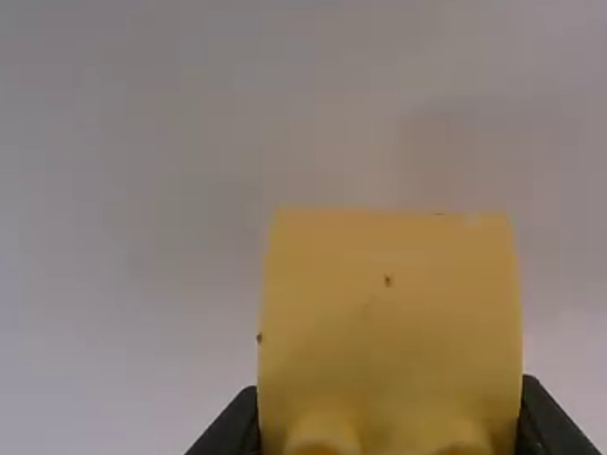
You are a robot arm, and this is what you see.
The distance from the camera to point (568,164) is 11.2cm.
The distance from the camera to point (472,98) is 10.6cm.
The distance from the camera to point (333,68) is 10.3cm.
The distance from the camera to point (536,0) is 9.7cm.
